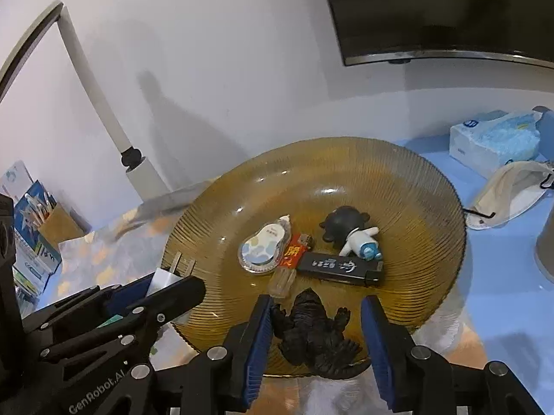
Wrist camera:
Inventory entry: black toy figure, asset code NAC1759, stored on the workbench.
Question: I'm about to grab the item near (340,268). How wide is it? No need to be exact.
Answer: 24 mm.

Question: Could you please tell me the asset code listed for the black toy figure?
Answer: The asset code listed for the black toy figure is NAC1759.

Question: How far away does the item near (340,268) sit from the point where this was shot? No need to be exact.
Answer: 241 mm.

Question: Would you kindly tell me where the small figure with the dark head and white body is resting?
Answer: In the amber dish

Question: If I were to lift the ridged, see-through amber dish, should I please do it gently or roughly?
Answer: Gently

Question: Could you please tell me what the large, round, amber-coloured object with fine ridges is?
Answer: It is a shallow amber bowl or plate.

